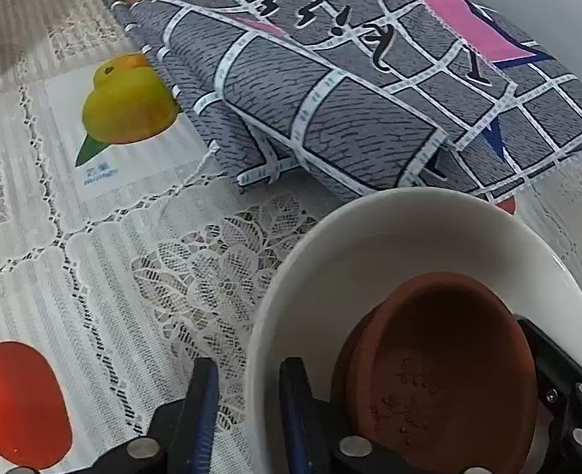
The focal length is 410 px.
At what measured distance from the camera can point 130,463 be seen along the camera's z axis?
65mm

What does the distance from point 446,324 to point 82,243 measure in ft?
0.466

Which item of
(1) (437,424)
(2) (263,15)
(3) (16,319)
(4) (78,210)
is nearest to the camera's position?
(1) (437,424)

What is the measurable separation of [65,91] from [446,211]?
0.652 ft

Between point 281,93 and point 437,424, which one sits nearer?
point 437,424

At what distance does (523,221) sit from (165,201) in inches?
7.50

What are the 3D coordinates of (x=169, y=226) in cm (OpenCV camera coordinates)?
(-5.0, -0.5, 16.3)

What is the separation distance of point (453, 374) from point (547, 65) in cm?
24.0

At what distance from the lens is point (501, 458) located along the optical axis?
0.326ft

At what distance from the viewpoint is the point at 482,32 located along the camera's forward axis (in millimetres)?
234

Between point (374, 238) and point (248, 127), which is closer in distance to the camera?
point (374, 238)

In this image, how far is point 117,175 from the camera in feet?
0.566

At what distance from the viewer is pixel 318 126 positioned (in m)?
0.132

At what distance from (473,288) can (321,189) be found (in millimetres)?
88

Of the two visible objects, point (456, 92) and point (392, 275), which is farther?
point (456, 92)

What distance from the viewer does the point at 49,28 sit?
0.227 metres

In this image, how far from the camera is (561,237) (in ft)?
0.669

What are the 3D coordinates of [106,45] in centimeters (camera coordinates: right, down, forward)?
(-11.5, -12.6, 22.1)

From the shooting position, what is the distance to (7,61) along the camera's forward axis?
206mm

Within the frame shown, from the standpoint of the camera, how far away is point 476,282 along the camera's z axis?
114mm

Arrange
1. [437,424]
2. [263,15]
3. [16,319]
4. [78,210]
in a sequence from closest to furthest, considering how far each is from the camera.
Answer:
[437,424] → [16,319] → [78,210] → [263,15]

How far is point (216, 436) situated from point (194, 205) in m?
0.095

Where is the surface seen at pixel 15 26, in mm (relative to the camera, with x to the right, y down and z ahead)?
(-204, -168, 228)
